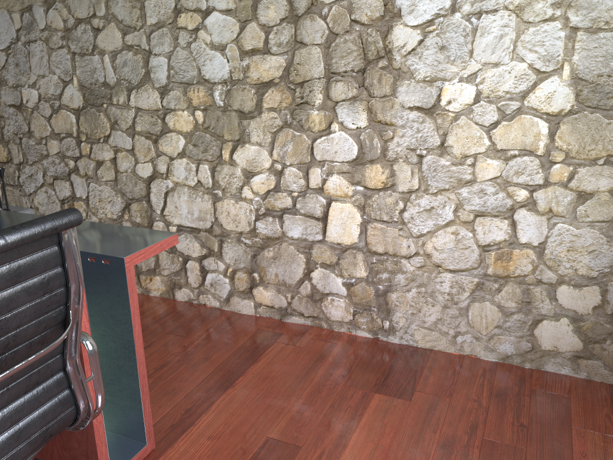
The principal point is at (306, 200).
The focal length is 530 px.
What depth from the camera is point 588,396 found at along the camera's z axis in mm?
2095

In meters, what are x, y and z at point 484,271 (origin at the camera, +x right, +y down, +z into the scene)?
(0.77, 0.30, 2.29)

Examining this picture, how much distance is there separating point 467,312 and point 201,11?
1880 millimetres

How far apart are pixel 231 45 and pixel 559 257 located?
5.68ft

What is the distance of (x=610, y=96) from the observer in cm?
194

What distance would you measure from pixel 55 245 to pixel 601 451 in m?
1.84

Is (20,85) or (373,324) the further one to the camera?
(20,85)

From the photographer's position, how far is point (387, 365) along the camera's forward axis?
2.35 meters

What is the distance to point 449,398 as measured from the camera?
2110 mm

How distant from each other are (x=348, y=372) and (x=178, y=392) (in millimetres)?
727

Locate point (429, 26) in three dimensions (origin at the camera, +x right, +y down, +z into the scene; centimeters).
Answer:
(50, -70, 214)

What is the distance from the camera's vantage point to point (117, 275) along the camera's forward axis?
1.70 m

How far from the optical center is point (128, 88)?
286 cm

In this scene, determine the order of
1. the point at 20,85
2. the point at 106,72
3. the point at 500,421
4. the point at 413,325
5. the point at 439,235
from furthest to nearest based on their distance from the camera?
the point at 20,85, the point at 106,72, the point at 413,325, the point at 439,235, the point at 500,421

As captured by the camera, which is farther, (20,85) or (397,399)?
(20,85)

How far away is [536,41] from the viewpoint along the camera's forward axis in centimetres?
199

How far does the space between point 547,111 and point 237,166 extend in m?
1.44

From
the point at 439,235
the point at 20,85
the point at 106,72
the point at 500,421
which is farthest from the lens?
the point at 20,85

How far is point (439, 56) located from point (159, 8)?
1.42m

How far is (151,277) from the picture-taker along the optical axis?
10.2 feet

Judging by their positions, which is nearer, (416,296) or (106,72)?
(416,296)

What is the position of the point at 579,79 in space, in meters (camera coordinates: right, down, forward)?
(1.02, -0.45, 1.97)

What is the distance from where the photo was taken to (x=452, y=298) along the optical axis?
2.38 metres
